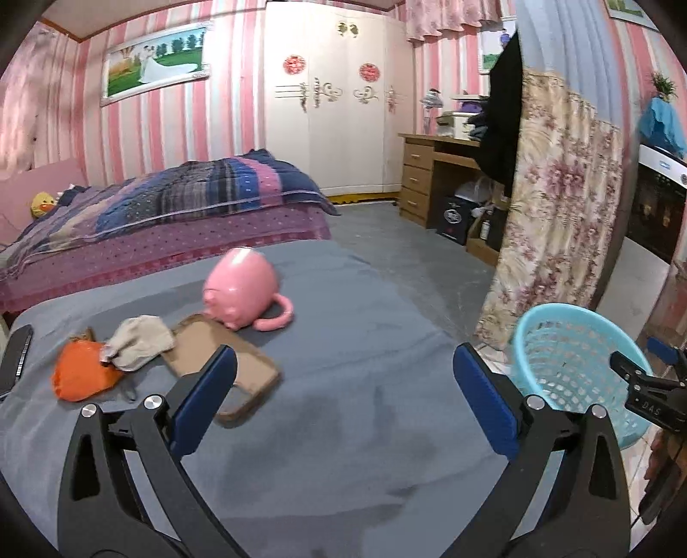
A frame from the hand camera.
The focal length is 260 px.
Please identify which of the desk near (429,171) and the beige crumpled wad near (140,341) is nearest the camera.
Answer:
the beige crumpled wad
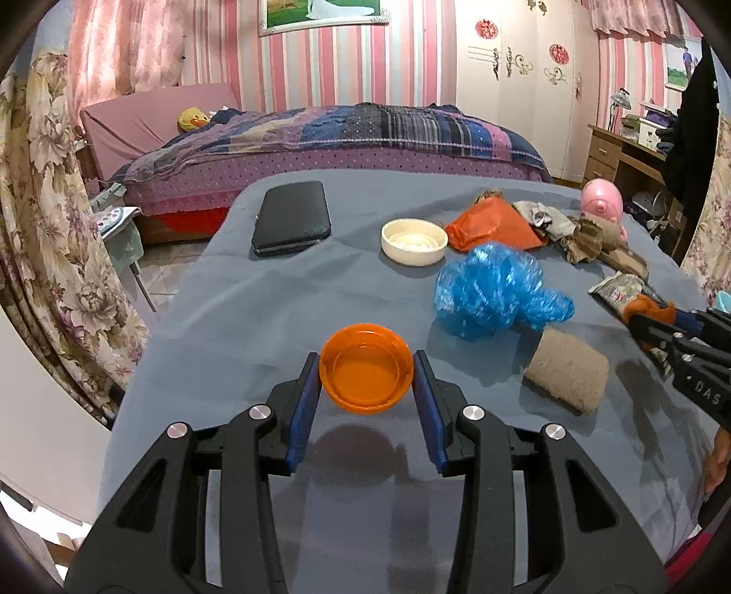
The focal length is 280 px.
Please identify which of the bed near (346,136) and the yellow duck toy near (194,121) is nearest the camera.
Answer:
the bed
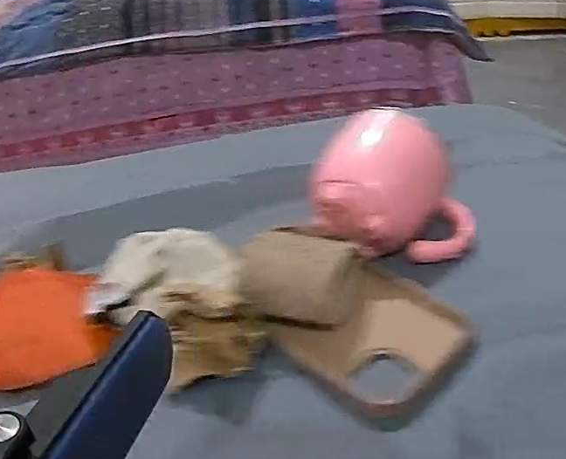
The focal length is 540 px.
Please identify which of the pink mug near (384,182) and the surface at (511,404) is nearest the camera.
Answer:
the surface at (511,404)
